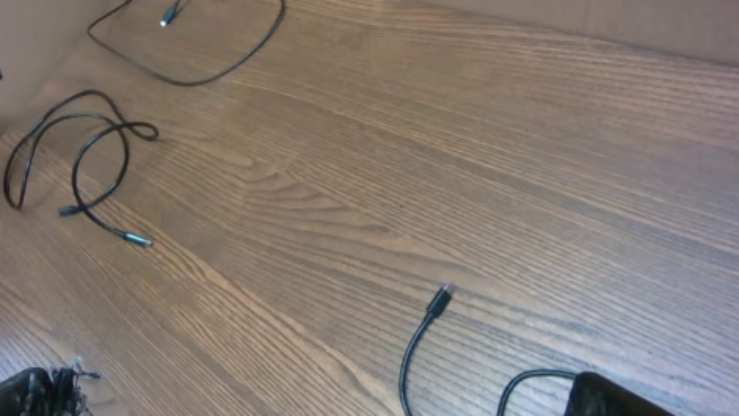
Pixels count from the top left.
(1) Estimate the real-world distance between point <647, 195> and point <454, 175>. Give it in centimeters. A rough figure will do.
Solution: 15
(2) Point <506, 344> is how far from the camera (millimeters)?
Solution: 406
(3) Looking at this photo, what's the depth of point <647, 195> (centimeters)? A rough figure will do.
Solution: 42
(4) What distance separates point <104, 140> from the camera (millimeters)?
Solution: 663
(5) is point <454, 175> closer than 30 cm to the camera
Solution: No
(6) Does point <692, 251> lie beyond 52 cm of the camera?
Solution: No
